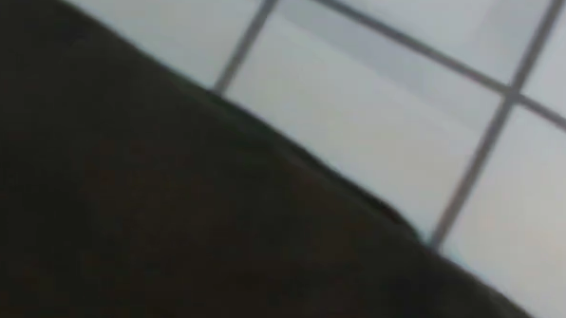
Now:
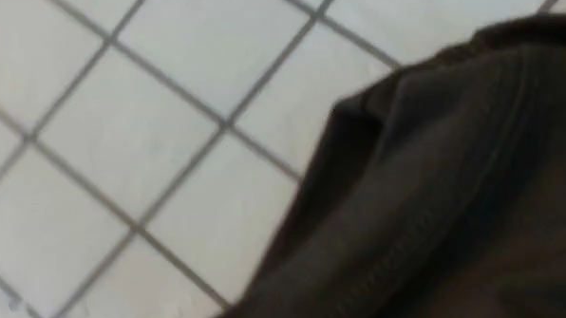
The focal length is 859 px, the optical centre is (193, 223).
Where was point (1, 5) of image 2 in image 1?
out of view
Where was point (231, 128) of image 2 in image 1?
out of view
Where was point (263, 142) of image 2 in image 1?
out of view
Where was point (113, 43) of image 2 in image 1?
out of view
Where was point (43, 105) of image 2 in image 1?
out of view
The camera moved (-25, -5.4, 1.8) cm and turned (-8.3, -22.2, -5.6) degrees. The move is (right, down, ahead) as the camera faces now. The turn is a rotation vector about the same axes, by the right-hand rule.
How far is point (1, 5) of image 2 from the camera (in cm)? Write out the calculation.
Same point in image 1: out of view, so can't triangulate
Depth: about 28.2 cm
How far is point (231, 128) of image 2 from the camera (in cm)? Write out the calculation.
Same point in image 1: out of view, so can't triangulate
Depth: about 24.6 cm
